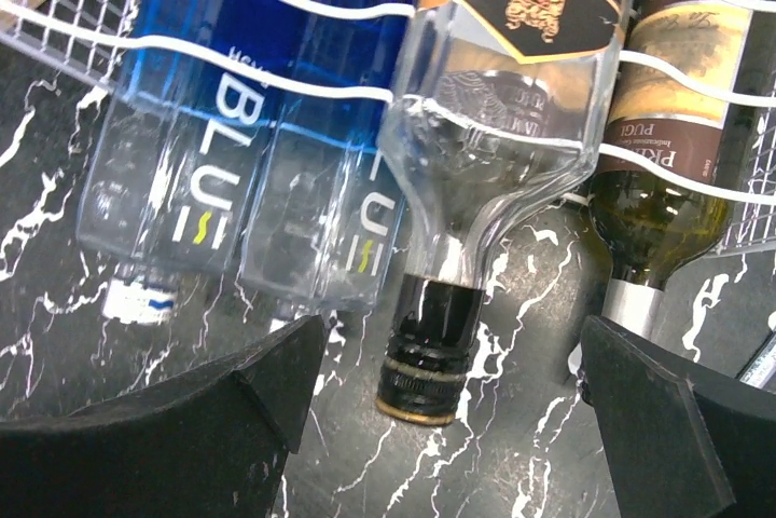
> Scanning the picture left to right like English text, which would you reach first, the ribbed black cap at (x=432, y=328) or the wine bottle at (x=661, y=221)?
the ribbed black cap
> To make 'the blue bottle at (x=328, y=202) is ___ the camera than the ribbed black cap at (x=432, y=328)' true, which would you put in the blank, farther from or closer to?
farther from
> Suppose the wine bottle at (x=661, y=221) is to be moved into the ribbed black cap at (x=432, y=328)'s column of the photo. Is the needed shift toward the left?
yes
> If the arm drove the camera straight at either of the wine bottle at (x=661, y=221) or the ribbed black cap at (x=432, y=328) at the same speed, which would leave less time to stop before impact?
the ribbed black cap
